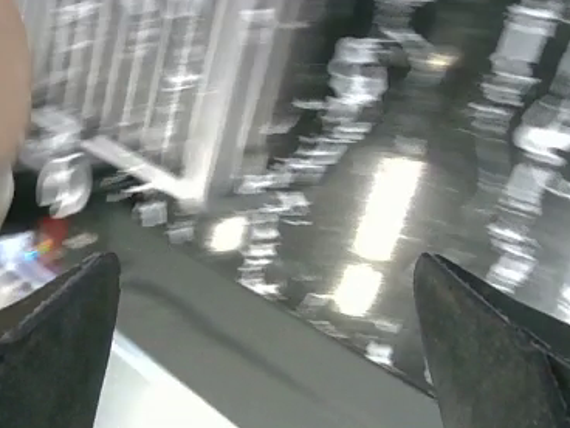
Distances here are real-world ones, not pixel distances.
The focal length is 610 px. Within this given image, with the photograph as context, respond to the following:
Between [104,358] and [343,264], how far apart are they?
0.313 metres

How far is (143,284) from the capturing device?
0.549 metres

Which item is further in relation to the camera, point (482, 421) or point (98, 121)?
point (98, 121)

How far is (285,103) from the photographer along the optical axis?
1.457ft

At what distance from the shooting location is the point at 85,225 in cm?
58.2

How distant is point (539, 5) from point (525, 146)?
80 millimetres

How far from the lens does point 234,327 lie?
1.625ft

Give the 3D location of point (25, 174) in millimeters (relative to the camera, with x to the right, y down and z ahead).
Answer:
(-244, -37, 562)

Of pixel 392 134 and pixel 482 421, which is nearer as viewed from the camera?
pixel 482 421

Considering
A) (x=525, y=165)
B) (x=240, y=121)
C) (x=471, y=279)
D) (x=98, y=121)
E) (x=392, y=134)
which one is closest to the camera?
(x=471, y=279)

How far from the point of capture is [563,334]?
0.093 meters

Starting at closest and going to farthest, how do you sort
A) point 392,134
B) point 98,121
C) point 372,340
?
point 392,134 → point 372,340 → point 98,121

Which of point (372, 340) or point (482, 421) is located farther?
point (372, 340)

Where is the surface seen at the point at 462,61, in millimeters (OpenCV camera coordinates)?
(109, -94, 369)

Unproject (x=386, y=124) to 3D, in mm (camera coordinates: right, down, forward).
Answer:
(67, -59, 403)

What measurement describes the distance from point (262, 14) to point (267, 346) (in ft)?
0.832

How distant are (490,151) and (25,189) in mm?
418

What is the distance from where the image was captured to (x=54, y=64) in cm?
58.7

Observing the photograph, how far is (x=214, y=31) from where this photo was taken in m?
0.473

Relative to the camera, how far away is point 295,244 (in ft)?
1.496

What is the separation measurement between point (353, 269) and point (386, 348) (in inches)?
2.29

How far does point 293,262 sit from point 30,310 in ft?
1.183

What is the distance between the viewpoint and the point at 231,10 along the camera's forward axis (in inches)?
18.12
